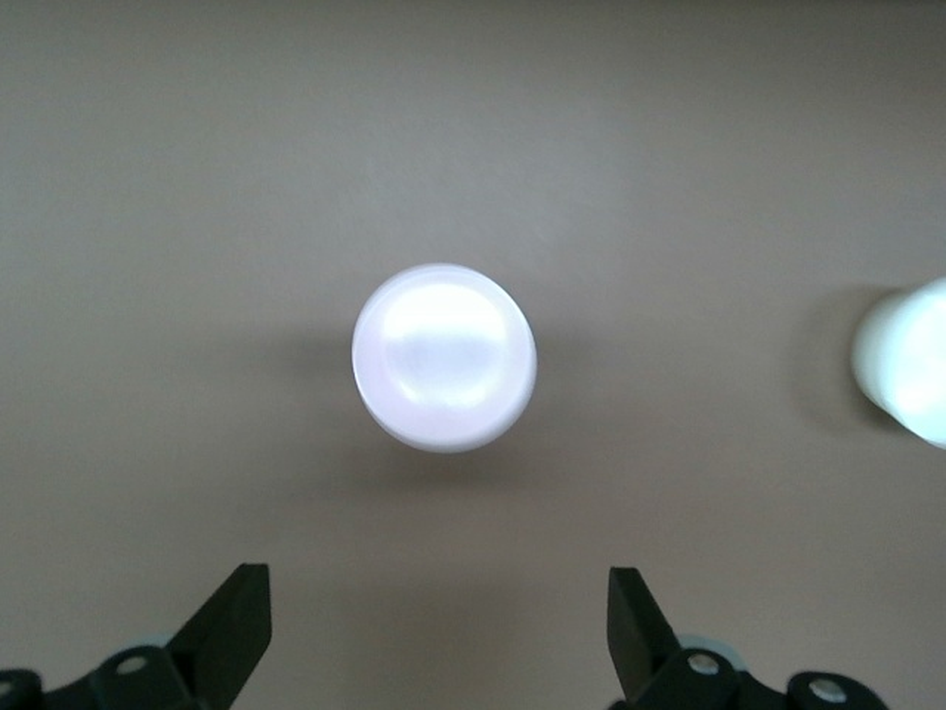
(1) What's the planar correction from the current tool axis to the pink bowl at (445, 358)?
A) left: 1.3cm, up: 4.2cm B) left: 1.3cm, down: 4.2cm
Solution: A
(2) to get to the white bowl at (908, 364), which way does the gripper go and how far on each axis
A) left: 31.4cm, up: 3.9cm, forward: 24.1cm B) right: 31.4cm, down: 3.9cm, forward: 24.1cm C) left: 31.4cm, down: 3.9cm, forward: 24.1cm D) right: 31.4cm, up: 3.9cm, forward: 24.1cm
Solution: D
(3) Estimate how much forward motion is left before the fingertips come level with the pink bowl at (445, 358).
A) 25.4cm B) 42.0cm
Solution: A
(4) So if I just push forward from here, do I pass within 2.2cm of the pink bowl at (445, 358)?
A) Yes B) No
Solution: B
